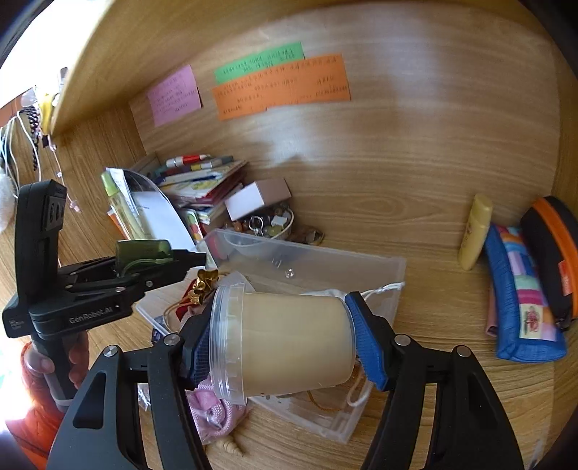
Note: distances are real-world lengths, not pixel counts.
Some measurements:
The vector from point column 113, row 133 to point column 401, row 133 has a length of 22 in.
Between point column 294, row 162 and point column 410, row 268, the more distant from the lens is point column 294, row 162.
The depth at point column 401, row 133 is 9 in.
The depth at point column 477, row 229 is 8 in.
